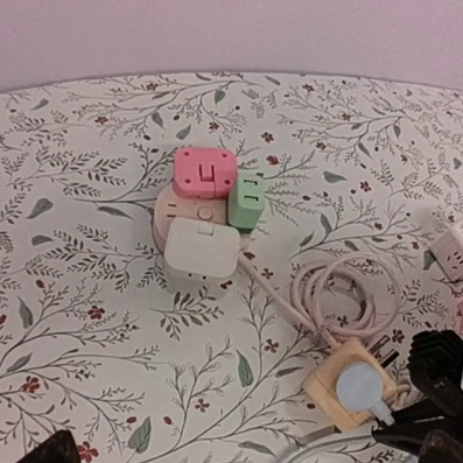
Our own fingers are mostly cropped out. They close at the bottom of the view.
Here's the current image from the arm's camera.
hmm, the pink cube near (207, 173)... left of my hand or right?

left

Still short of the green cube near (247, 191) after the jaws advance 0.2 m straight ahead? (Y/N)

Y

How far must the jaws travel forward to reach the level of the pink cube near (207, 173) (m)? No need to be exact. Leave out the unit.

0.33

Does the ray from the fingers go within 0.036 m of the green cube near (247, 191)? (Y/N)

Y

